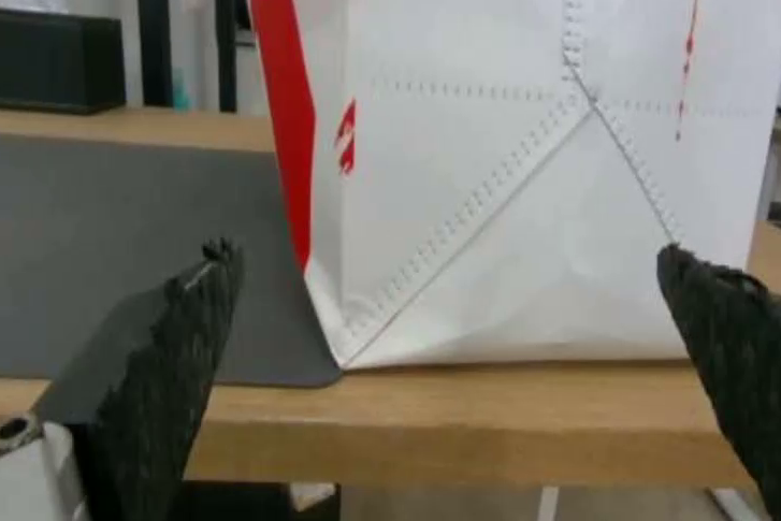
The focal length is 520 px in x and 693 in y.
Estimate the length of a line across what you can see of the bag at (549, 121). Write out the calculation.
Real size ≈ 23.1 cm
Edges: (273, 121), (772, 121)
Apparent size = 772 − 273 = 499 px
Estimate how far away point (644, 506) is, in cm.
140.8
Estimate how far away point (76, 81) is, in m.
0.689
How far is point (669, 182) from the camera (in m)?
0.229
